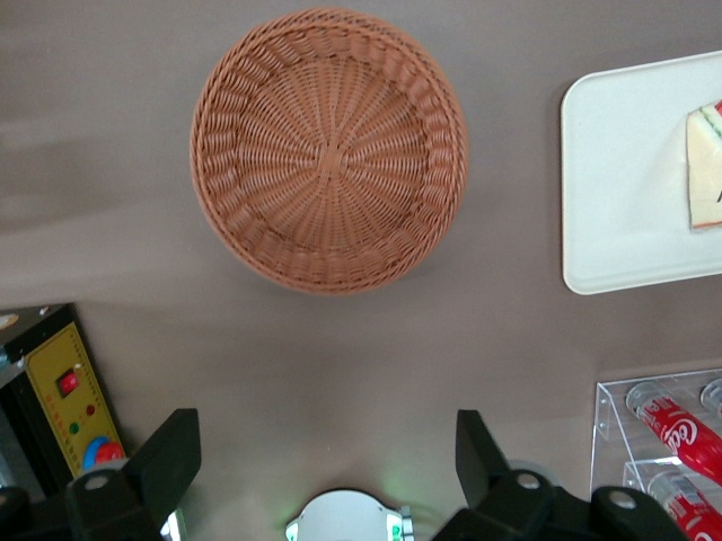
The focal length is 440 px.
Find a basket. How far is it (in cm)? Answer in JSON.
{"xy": [328, 150], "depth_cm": 50.1}
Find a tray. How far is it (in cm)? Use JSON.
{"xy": [621, 169], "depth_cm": 52.1}
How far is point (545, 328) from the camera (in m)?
0.596
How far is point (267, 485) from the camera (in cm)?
68.5
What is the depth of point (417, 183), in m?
0.511
